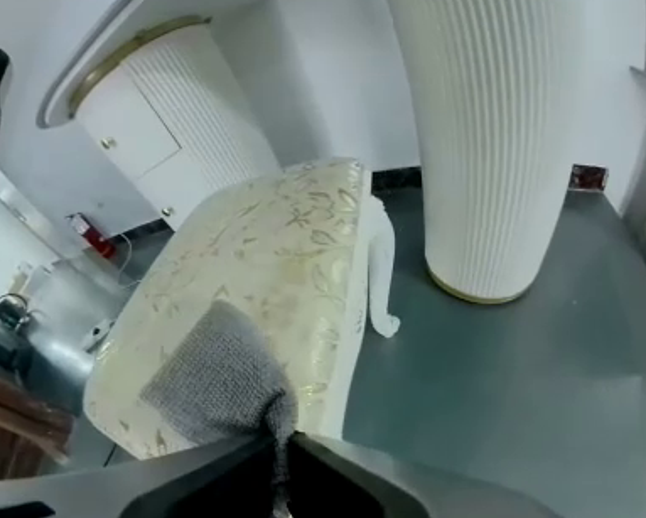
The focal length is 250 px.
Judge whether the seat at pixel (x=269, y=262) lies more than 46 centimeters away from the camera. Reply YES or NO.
NO
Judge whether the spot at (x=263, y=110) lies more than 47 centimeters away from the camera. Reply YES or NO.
YES
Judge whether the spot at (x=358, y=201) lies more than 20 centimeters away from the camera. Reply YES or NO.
YES
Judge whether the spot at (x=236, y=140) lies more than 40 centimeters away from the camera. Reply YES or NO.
YES
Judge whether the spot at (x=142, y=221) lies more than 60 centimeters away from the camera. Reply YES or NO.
YES
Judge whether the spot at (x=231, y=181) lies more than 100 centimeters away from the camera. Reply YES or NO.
NO
